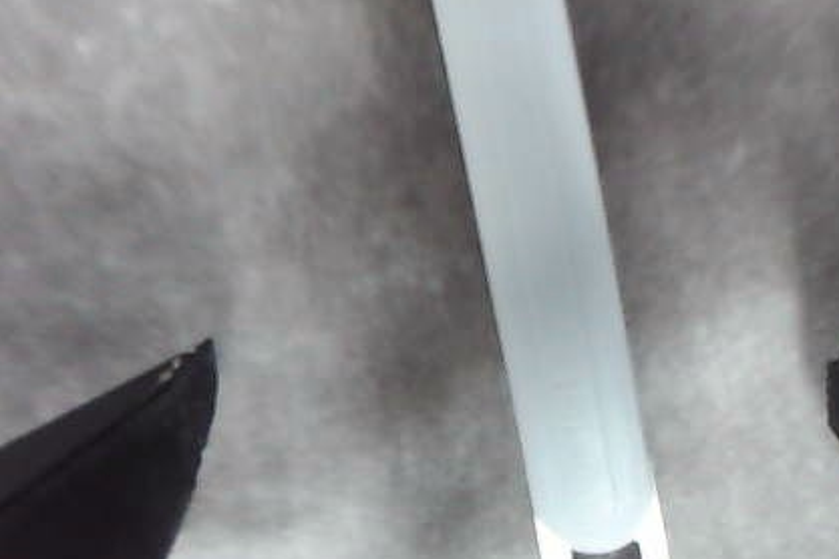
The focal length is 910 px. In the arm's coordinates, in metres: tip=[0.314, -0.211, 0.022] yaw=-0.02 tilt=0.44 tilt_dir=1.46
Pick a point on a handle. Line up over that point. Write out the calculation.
Handle: pixel (524, 226)
Spot straight below the gripper: (527, 367)
Error right in the image ≈ 0.000 m
Error up in the image ≈ 0.021 m
Image right, in the arm's axes = (cos(yaw), sin(yaw)) = (cos(-0.02), sin(-0.02)) = (1.000, -0.020)
Image up, in the arm's axes = (-sin(yaw), cos(yaw)) = (0.020, 1.000)
Move = error right * image right + error up * image up = 0.000 * (1.000, -0.020) + 0.021 * (0.020, 1.000) = (0.000, 0.021) m
Goal = tip + move = (0.314, -0.211) + (0.000, 0.021) = (0.314, -0.190) m
Length of the move = sqrt(0.000^2 + 0.021^2) = 0.021 m
Lined up before the move (within 0.02 m)? 0.021 >= 0.02, so no
